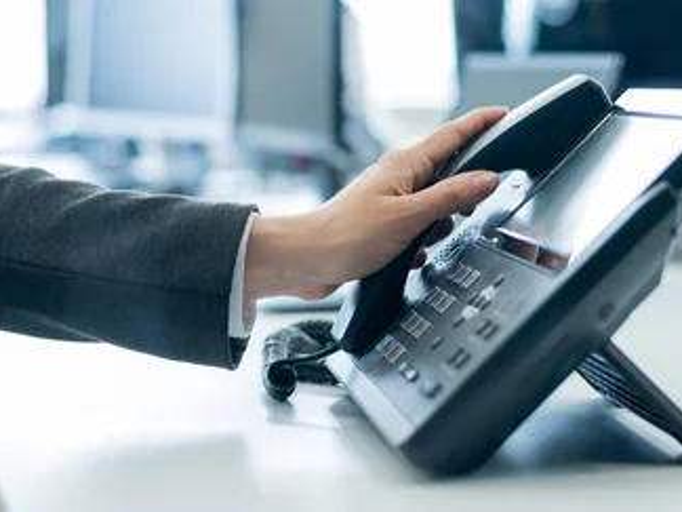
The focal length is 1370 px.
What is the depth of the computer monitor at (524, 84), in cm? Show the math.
Edges: (459, 85), (622, 64)
Real span ≈ 18.0 cm
Apparent span = √((622 - 459)² + (85 - 64)²) = 164 px
Distance = focal length × real span / apparent span = 1370 × 18.0 / 164 = 150.4 cm
